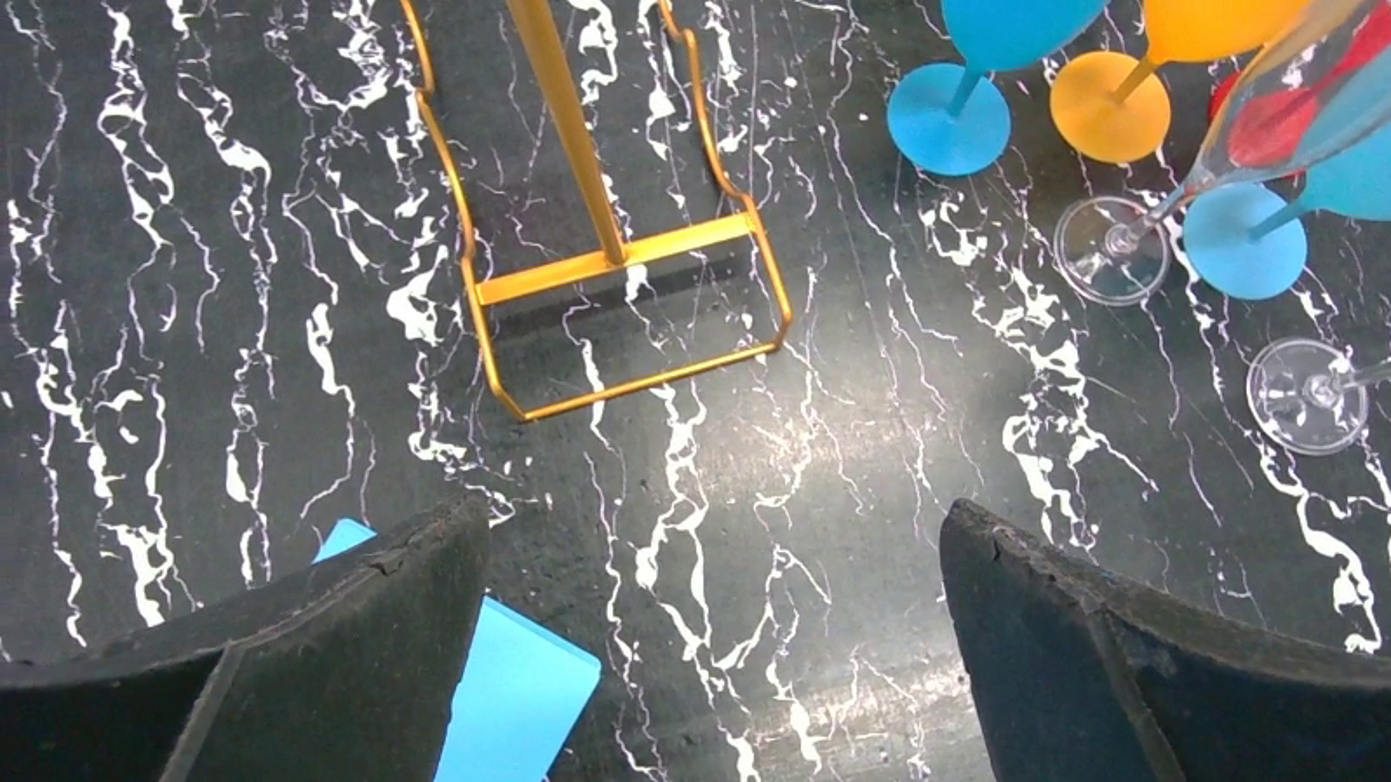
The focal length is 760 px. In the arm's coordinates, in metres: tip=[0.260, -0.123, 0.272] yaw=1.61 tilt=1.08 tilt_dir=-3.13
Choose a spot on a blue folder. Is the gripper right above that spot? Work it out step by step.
Blue folder: at (530, 676)
Where the gripper would land: (698, 556)
Gap right in the image ~ -0.085 m
Gap up in the image ~ -0.061 m
Image right, in the arm's axes = (cos(yaw), sin(yaw)) = (cos(1.61), sin(1.61)) = (-0.039, 0.999)
Image up, in the arm's axes = (-sin(yaw), cos(yaw)) = (-0.999, -0.039)
Move = gap right * image right + gap up * image up = -0.085 * (-0.039, 0.999) + (-0.061) * (-0.999, -0.039) = (0.064, -0.083) m
Goal = tip + move = (0.260, -0.123) + (0.064, -0.083) = (0.324, -0.206) m
Distance to move = sqrt(0.064**2 + (-0.083)**2) = 0.105 m
Lined up (within 0.02 m)? 0.105 >= 0.02, so no
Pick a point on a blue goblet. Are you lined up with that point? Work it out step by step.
Blue goblet: at (946, 107)
Where the gripper would land: (698, 556)
Gap right in the image ~ 0.148 m
Gap up in the image ~ 0.265 m
Image right, in the arm's axes = (cos(yaw), sin(yaw)) = (cos(1.61), sin(1.61)) = (-0.039, 0.999)
Image up, in the arm's axes = (-sin(yaw), cos(yaw)) = (-0.999, -0.039)
Move = gap right * image right + gap up * image up = 0.148 * (-0.039, 0.999) + 0.265 * (-0.999, -0.039) = (-0.271, 0.138) m
Goal = tip + move = (0.260, -0.123) + (-0.271, 0.138) = (-0.011, 0.015) m
Distance to move = sqrt((-0.271)**2 + 0.138**2) = 0.304 m
Lined up (within 0.02 m)? 0.304 >= 0.02, so no
